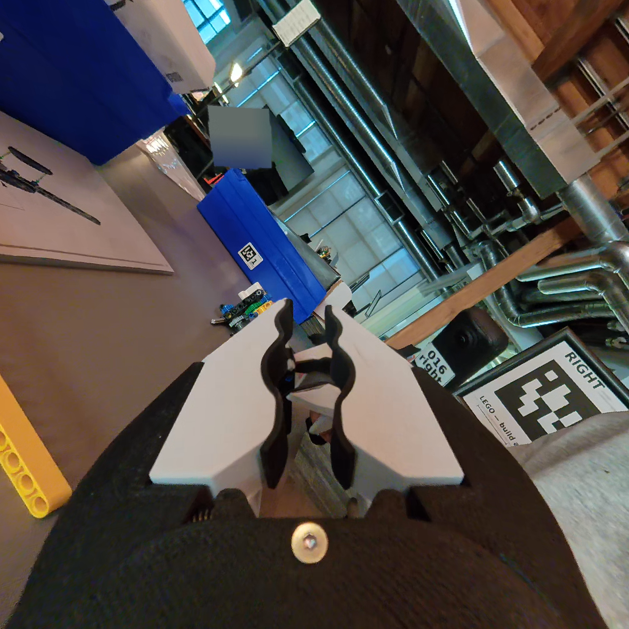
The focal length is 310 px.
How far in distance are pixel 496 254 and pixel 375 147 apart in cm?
255.1

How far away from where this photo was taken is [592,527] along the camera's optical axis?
0.695ft

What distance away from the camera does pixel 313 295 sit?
545mm

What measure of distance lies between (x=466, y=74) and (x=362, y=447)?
10.681ft

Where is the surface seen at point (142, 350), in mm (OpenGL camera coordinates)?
(-104, -22, -185)

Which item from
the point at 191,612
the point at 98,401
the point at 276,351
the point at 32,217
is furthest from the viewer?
the point at 32,217

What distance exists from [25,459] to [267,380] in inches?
3.12

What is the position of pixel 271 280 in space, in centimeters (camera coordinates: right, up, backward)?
(-7.7, 5.9, -55.7)

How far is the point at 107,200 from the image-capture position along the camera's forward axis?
0.267 m

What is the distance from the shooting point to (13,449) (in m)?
0.091

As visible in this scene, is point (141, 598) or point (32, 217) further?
point (32, 217)

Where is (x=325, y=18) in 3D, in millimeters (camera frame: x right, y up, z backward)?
(156, 4114, -4576)

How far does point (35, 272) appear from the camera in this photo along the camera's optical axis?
15.4cm

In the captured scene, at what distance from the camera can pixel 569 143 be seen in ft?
7.403

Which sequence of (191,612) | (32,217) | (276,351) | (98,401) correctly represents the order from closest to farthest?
(191,612) → (276,351) → (98,401) → (32,217)

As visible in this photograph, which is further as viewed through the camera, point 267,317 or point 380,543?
point 267,317

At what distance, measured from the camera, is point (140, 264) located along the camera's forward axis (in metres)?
0.244

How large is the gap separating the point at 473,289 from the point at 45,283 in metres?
3.115

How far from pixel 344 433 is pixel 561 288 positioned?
3.382 m

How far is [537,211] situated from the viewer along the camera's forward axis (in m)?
2.683

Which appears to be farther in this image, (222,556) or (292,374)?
(292,374)

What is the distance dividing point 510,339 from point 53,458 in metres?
4.666

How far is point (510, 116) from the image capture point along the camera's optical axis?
2.350 meters
